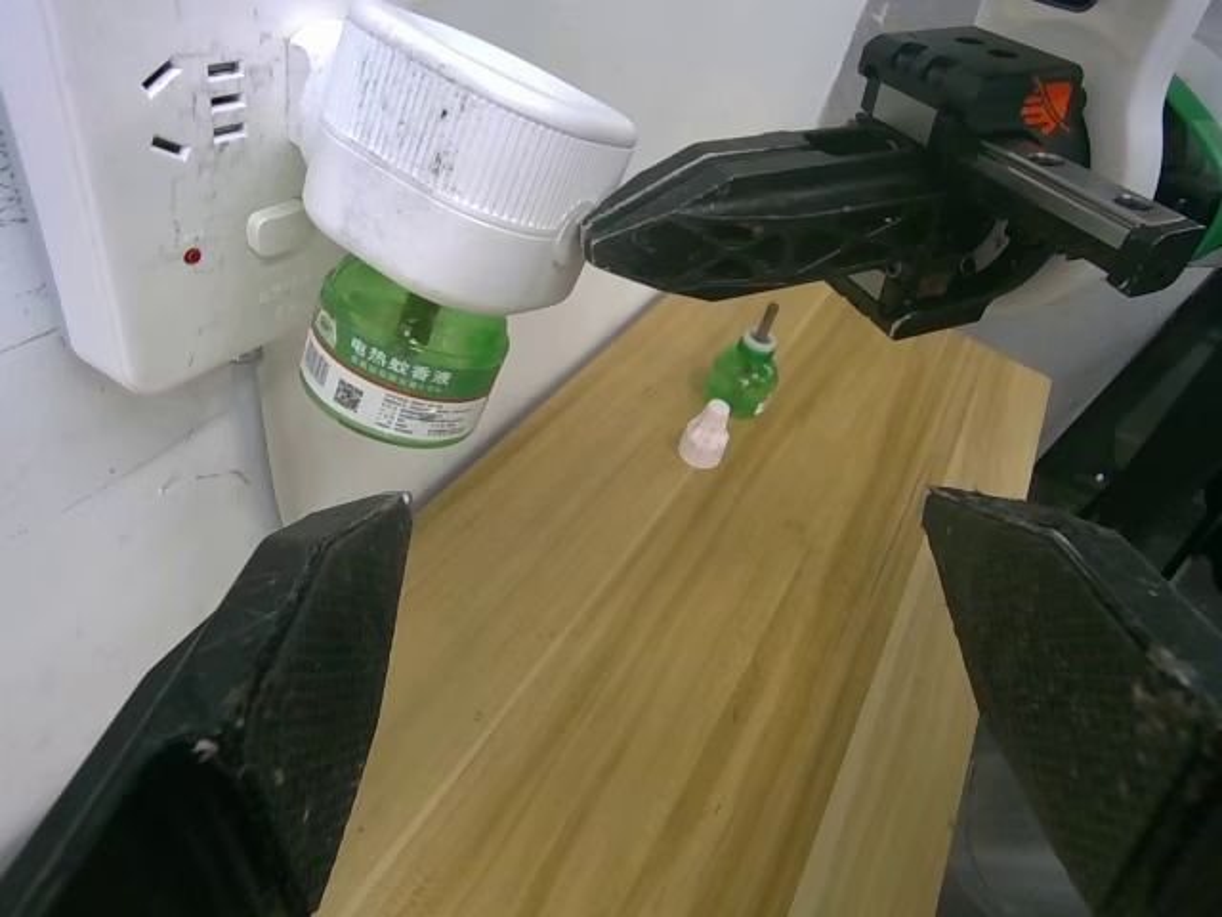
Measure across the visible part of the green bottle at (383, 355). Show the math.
True size ≈ 4.3 cm
Edges: (312, 326), (485, 397)
Size in pixels = √((485 - 312)² + (397 - 326)²) = 187 px
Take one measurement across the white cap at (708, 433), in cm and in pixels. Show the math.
True size ≈ 4.2 cm
Edges: (693, 464), (724, 401)
Size in pixels = √((724 - 693)² + (464 - 401)²) = 70 px
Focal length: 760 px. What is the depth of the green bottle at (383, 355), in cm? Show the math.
Distance from the camera = focal length · true size / size in pixels = 760 · 4.3 / 187 = 17.5 cm
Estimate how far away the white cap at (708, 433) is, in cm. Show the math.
Distance from the camera = focal length · true size / size in pixels = 760 · 4.2 / 70 = 45.6 cm
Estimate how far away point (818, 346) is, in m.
0.569
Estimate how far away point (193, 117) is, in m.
0.154
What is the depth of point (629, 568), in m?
0.388
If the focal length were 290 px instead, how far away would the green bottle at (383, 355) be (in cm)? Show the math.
Distance from the camera = focal length · true size / size in pixels = 290 · 4.3 / 187 = 6.7 cm
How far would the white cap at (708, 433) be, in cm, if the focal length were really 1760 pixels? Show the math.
Distance from the camera = focal length · true size / size in pixels = 1760 · 4.2 / 70 = 105.6 cm
